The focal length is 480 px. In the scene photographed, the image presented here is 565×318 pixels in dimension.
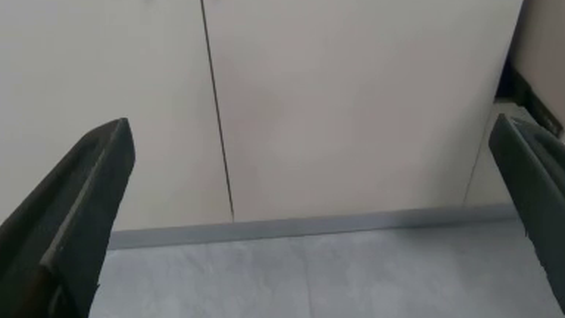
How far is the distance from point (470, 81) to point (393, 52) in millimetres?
134

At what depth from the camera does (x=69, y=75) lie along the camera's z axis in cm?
62.5

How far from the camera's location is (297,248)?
37.17 inches

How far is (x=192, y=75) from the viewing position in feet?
2.12

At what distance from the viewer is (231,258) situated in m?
0.93

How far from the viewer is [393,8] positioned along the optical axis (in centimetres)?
60.4

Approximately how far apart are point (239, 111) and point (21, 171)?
1.147ft

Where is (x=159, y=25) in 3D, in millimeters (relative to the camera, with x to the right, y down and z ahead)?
(-153, -166, 592)

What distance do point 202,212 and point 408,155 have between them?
0.36m

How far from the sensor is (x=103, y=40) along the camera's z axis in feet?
1.96

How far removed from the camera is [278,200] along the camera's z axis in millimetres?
829

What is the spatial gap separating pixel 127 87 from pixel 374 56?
33.9 centimetres

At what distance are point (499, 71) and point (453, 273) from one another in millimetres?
394

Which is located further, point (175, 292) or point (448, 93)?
point (175, 292)

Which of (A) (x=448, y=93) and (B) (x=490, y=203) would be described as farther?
(B) (x=490, y=203)

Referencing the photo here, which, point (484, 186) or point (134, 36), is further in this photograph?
point (484, 186)

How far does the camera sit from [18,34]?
58.1cm

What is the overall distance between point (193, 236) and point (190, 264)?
0.178 feet

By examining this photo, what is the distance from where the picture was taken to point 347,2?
594mm

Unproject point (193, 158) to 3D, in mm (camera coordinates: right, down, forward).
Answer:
(-138, -2, 744)

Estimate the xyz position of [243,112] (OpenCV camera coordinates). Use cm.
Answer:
(-5.6, -6.8, 69.4)
